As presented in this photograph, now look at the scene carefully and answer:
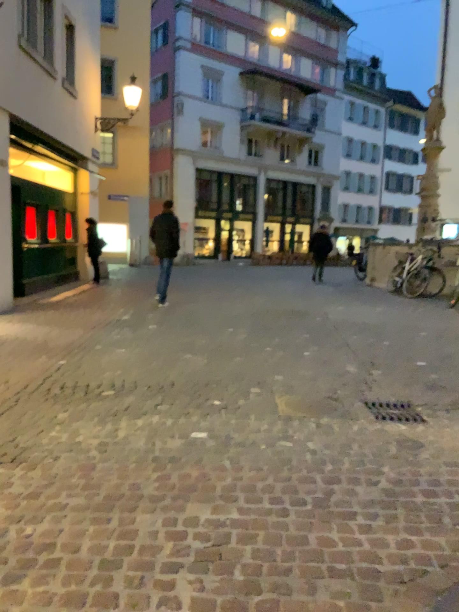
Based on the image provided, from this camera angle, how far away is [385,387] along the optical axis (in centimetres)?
438

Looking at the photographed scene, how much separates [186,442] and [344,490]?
1034mm

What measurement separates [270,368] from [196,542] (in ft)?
9.35

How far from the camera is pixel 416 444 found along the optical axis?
3154 mm

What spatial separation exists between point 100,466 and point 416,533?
1.64 metres

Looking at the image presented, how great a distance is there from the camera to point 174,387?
14.1ft

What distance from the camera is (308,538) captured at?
2.16m

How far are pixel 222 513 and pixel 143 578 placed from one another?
1.70ft

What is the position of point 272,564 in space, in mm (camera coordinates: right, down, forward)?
(172, 1037, 1993)

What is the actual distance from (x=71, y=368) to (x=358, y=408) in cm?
266

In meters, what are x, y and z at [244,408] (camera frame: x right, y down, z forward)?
(0.11, 0.82, 3.79)

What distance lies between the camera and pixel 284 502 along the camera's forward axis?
2445 millimetres

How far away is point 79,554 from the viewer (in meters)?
2.06

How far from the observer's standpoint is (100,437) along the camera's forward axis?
10.6 ft

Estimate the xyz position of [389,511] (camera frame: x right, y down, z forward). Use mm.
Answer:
(751, 989, 2371)

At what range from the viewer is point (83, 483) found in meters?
2.63

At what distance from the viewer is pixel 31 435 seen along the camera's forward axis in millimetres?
3275
